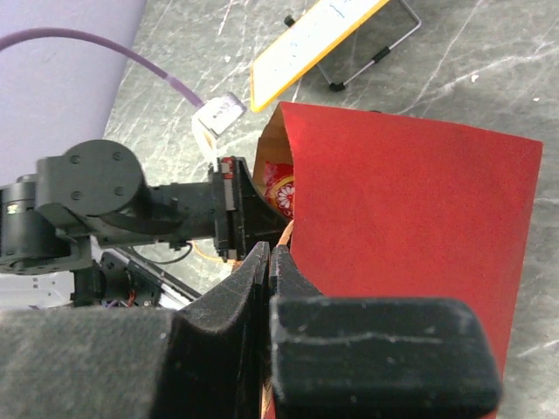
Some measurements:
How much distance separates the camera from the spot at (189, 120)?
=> 692 mm.
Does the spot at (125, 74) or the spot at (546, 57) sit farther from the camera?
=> The spot at (125, 74).
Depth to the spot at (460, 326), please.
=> 38 mm.
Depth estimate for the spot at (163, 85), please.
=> 748 mm.
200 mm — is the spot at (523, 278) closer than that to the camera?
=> Nope.
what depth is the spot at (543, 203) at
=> 391 mm.
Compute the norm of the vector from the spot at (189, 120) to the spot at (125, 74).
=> 277 mm.
